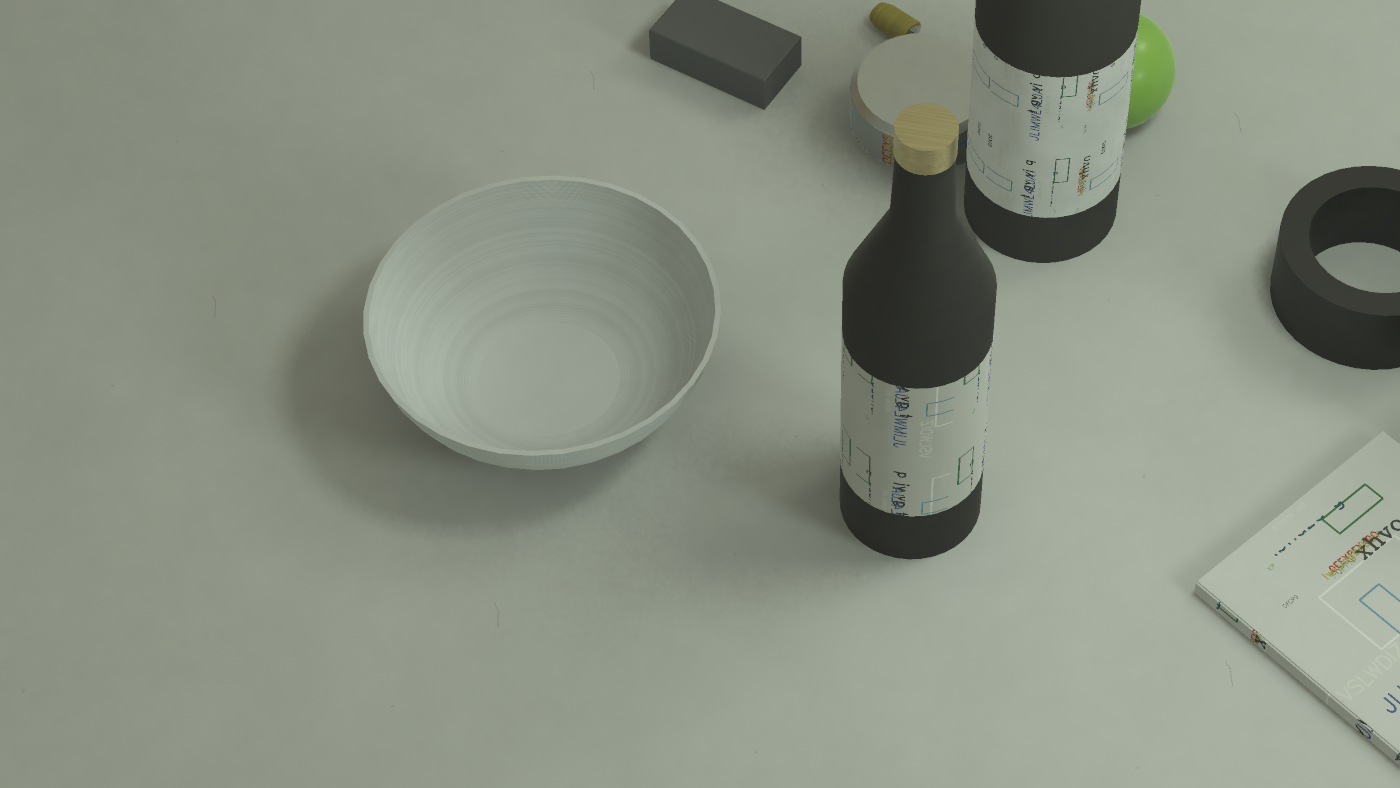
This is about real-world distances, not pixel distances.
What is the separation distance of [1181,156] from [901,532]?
331 millimetres

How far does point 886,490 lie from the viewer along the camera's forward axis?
1660 millimetres

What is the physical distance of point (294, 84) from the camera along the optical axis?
1.93 metres

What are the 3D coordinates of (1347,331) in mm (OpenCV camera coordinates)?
(354, -34, 1752)

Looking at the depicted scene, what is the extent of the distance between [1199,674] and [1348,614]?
8.5 centimetres

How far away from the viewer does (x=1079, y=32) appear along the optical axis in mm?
1676

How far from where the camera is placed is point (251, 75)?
1.93m

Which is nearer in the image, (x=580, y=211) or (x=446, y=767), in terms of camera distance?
(x=446, y=767)

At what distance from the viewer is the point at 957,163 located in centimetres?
186.5

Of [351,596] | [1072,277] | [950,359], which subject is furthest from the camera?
[1072,277]

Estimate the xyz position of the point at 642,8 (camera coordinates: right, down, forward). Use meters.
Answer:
(-0.035, -0.235, 1.955)

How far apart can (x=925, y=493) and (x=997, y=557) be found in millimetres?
72

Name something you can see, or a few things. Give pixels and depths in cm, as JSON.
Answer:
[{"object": "bottle", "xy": [916, 356], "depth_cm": 156.5}, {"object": "bowl", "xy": [542, 321], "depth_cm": 180.4}]

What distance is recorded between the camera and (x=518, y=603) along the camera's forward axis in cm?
169.5

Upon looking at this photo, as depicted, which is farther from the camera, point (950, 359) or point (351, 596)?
point (351, 596)

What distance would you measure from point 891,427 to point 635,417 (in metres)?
0.19

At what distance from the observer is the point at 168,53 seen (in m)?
1.94

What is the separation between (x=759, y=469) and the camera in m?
1.74
